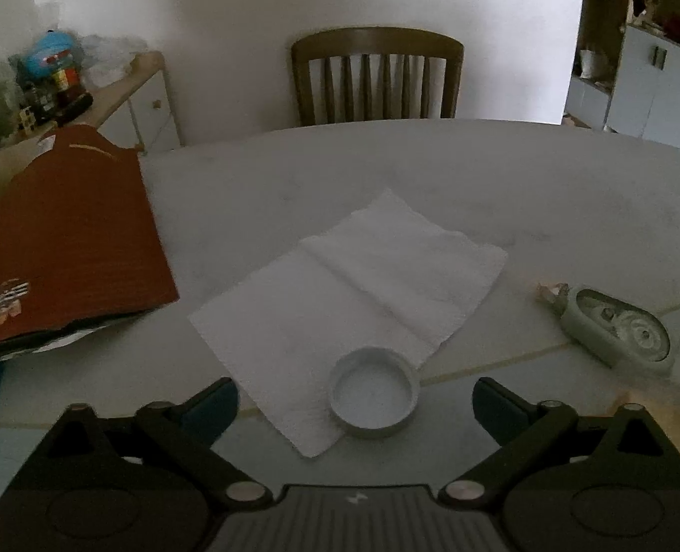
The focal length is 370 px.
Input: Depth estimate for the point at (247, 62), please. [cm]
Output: 86.8 cm
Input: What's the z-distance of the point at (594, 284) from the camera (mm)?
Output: 208 mm
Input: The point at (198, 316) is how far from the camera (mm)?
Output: 206 mm
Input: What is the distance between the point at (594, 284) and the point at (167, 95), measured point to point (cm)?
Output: 100.9 cm
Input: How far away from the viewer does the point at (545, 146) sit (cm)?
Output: 35.1 cm
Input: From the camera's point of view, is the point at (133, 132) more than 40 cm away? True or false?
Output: true
